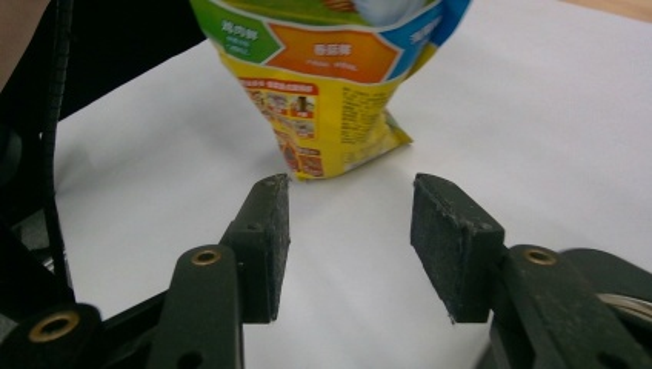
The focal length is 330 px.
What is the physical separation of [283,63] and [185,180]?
6.70 inches

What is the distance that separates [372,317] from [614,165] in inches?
7.30

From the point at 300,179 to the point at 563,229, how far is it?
0.176 meters

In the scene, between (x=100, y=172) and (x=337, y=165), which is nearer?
(x=337, y=165)

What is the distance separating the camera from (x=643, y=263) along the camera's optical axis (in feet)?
0.589

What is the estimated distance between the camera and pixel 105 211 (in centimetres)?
30.3

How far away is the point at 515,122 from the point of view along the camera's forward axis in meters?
0.255

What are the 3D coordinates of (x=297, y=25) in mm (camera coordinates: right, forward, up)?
(-13, 163, 79)

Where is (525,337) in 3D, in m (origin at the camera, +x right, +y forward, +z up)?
(0.039, 0.064, -0.030)

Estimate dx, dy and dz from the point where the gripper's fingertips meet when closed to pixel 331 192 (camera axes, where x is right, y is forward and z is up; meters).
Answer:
(-0.004, 0.145, 0.002)

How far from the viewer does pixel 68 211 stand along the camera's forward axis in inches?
12.39

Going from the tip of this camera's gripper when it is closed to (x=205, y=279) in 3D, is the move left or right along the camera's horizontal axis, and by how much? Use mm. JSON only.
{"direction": "left", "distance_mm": 32}

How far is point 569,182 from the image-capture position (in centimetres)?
21.6

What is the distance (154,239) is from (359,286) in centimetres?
17.2

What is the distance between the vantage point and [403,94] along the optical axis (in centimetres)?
30.3

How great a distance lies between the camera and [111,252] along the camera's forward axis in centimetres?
27.2

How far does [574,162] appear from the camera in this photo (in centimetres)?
22.4

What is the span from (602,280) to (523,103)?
0.194m

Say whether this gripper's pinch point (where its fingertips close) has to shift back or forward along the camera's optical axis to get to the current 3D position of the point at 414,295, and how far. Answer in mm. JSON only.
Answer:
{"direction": "forward", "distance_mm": 86}

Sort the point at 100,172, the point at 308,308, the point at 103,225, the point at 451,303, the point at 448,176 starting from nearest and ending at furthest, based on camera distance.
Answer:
the point at 451,303, the point at 308,308, the point at 448,176, the point at 103,225, the point at 100,172

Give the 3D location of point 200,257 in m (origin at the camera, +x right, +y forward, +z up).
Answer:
(-0.027, 0.072, -0.016)

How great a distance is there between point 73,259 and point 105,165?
10.5cm

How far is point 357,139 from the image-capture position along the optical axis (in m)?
0.206

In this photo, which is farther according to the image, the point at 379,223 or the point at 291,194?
the point at 291,194

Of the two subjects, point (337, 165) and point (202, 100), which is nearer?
point (337, 165)

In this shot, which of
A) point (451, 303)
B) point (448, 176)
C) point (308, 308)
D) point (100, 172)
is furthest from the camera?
point (100, 172)

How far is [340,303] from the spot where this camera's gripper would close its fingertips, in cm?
11.4
